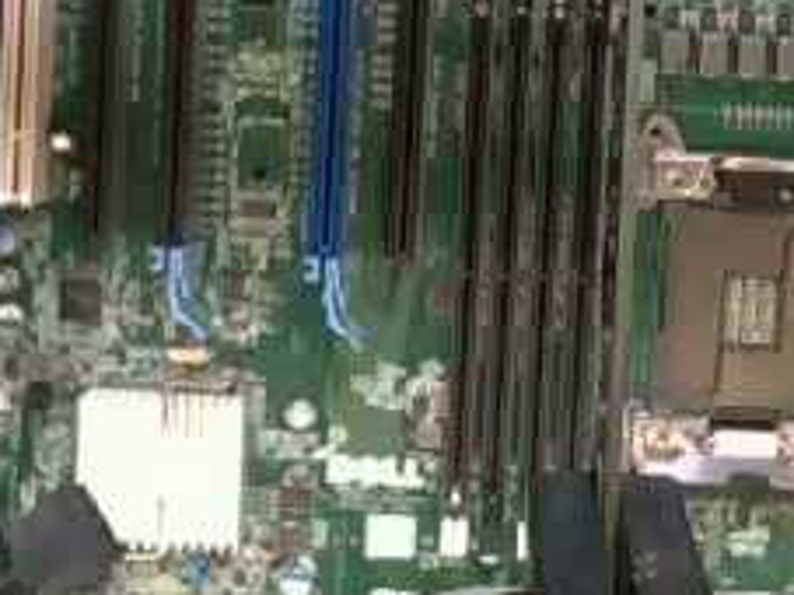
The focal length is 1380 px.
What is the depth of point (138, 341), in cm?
37.2
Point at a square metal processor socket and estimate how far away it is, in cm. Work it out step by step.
Position in the image: (750, 285)
Edges: (749, 419), (763, 213)
Span in pixels = sqrt((763 - 749)^2 + (419 - 213)^2) = 206 px
True span ≈ 5.6 cm
Depth = focal length * true span / span in pixels = 1380 * 5.6 / 206 = 37.5 cm
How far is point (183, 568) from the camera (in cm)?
37.3
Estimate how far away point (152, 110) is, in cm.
36.9
